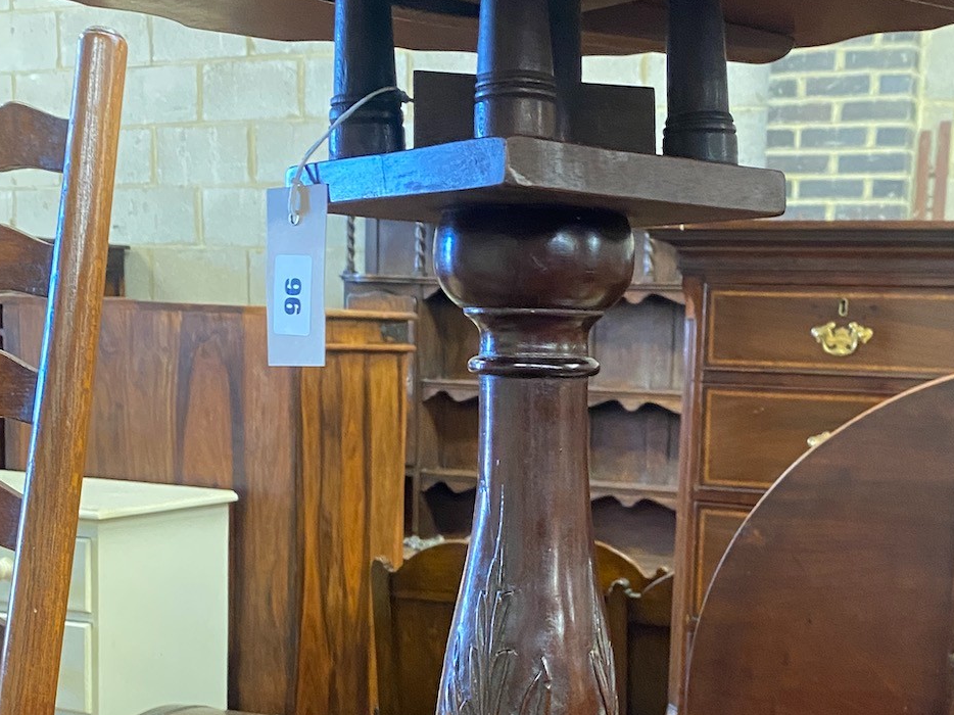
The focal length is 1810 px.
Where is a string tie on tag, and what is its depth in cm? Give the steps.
Position in the image: (327, 143)
Edges: (287, 221), (385, 85)
Span in pixels = √((385 - 287)² + (221 - 85)²) = 168 px
True span ≈ 7.9 cm
Depth = focal length · true span / span in pixels = 1810 · 7.9 / 168 = 85.1 cm
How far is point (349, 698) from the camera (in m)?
2.53
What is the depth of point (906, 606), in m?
1.02
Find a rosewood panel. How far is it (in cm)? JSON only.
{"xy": [275, 477], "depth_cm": 256.2}
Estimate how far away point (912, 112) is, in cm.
338.8
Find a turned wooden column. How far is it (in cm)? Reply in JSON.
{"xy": [533, 525], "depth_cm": 76.6}
